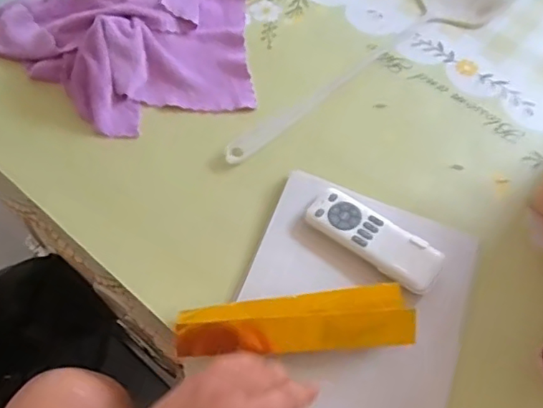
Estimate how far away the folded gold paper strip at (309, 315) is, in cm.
46.2
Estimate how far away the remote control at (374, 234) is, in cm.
52.1
